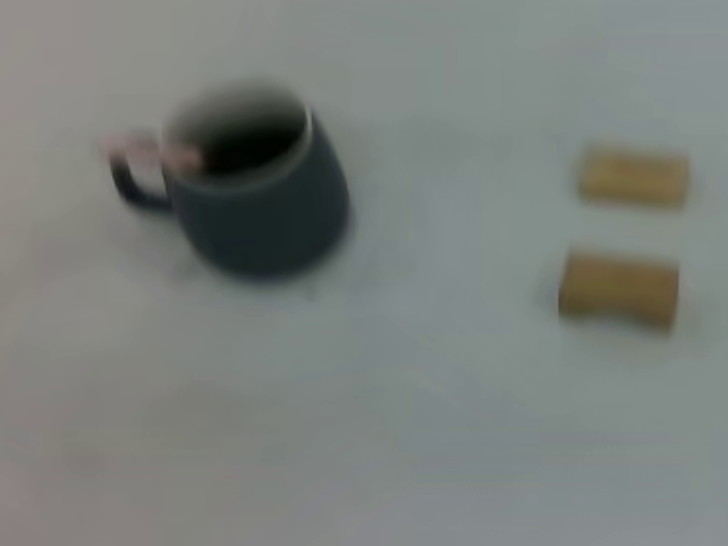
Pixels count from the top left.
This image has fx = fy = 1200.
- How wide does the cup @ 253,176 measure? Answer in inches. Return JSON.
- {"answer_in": 3.4}
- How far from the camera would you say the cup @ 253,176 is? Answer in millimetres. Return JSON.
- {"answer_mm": 639}
